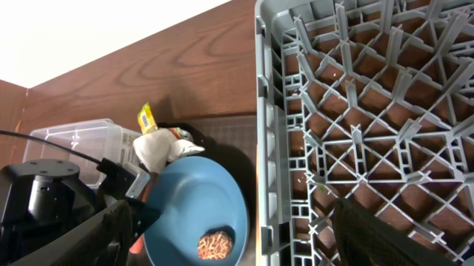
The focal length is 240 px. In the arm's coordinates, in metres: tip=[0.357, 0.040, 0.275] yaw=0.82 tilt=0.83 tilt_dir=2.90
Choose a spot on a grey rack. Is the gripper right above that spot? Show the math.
Grey rack: at (298, 24)
Going straight down, the gripper lands at: (329, 206)
Gap right in the image ≈ -0.007 m
Gap up in the image ≈ 0.239 m
Image right, in the arm's axes = (cos(yaw), sin(yaw)) = (cos(0.82), sin(0.82)) = (0.682, 0.731)
Image up, in the arm's axes = (-sin(yaw), cos(yaw)) = (-0.731, 0.682)
Move = gap right · image right + gap up · image up = -0.007 · (0.682, 0.731) + 0.239 · (-0.731, 0.682) = (-0.179, 0.158) m
Target = tip + move = (0.357, 0.040) + (-0.179, 0.158) = (0.178, 0.198) m
Distance to move = √((-0.179)² + 0.158²) = 0.239 m
Lined up (within 0.02 m)? 0.239 ≥ 0.02, so no
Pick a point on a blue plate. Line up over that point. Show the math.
Blue plate: at (196, 196)
Going straight down, the gripper lands at: (329, 206)
Gap right in the image ≈ -0.225 m
Gap up in the image ≈ 0.011 m
Image right, in the arm's axes = (cos(yaw), sin(yaw)) = (cos(0.82), sin(0.82)) = (0.682, 0.731)
Image up, in the arm's axes = (-sin(yaw), cos(yaw)) = (-0.731, 0.682)
Move = gap right · image right + gap up · image up = -0.225 · (0.682, 0.731) + 0.011 · (-0.731, 0.682) = (-0.161, -0.157) m
Target = tip + move = (0.357, 0.040) + (-0.161, -0.157) = (0.196, -0.117) m
Distance to move = √((-0.161)² + (-0.157)²) = 0.225 m
Lined up to begin with (within 0.02 m)? 0.225 ≥ 0.02, so no
